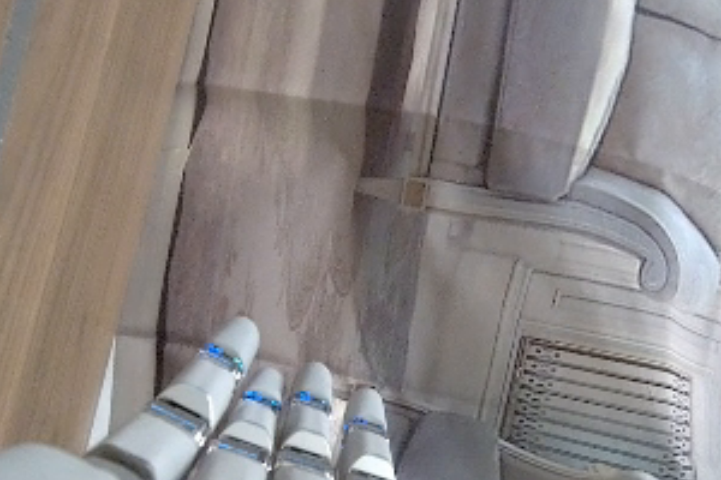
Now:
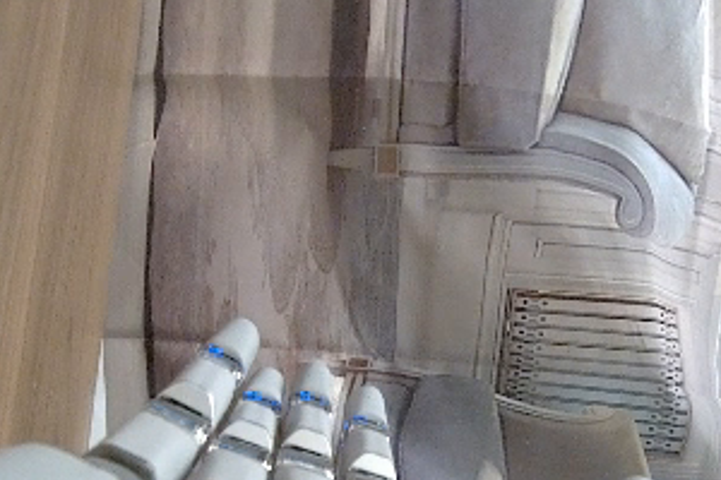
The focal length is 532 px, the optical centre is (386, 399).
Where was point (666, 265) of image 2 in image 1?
[686, 331]
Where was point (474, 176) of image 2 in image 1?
[499, 220]
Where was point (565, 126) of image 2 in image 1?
[596, 181]
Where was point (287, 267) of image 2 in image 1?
[304, 286]
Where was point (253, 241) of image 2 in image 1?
[274, 256]
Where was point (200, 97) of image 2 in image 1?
[239, 110]
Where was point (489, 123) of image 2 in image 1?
[519, 169]
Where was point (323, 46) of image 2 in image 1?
[363, 75]
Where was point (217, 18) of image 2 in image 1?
[264, 35]
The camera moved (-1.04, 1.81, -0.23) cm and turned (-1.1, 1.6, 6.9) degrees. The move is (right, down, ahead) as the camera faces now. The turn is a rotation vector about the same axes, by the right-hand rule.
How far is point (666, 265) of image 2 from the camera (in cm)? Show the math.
Same point in image 1: (686, 331)
Lens distortion: small, but non-square pixels can throw off triangulation
Depth by eye ≈ 52.0 cm
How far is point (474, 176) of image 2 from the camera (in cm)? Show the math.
Same point in image 1: (499, 220)
Lens distortion: small, but non-square pixels can throw off triangulation
Depth by eye ≈ 49.6 cm
